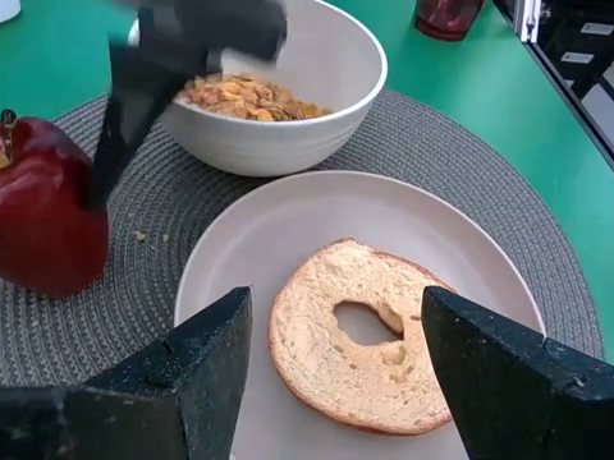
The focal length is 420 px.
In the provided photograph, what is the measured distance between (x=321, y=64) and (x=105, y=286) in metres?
0.206

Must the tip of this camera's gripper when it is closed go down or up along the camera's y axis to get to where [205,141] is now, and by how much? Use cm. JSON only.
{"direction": "up", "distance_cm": 6.7}

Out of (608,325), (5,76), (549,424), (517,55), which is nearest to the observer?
(549,424)

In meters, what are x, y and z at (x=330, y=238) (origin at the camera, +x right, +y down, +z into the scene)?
(0.014, 0.005, 0.249)

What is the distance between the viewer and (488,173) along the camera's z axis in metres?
0.313

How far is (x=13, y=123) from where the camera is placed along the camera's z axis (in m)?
0.158

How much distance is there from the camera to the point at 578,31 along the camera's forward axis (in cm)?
58.2

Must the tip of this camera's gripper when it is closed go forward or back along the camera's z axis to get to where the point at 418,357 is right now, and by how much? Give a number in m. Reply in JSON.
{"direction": "forward", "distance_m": 0.083}

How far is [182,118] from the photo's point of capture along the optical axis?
207mm

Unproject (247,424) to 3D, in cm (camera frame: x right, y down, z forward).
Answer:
(-2.6, 8.4, 17.7)

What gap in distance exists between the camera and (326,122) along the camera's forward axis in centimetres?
21.1

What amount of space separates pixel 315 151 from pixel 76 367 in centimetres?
16.2

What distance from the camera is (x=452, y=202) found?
0.288m

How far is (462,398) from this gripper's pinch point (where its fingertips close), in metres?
0.037

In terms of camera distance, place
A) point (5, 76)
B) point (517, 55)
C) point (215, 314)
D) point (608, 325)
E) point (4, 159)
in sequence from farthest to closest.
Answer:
point (517, 55), point (5, 76), point (608, 325), point (4, 159), point (215, 314)

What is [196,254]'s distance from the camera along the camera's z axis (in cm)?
21.0

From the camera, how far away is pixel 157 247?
0.766 feet

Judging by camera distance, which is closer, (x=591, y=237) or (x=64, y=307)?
(x=64, y=307)

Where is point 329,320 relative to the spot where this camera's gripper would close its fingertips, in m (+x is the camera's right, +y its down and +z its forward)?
(0.002, 0.024, 0.092)

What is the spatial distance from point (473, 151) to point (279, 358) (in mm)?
234

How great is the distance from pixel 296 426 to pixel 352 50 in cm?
23.2

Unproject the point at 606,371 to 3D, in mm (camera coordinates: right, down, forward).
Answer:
(46, 21, 63)

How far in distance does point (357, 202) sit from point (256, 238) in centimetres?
6.9

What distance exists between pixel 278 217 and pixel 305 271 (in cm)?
4.7

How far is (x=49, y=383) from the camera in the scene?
18.2cm

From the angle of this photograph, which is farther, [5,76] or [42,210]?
[5,76]

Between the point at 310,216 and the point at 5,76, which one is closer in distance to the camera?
the point at 310,216
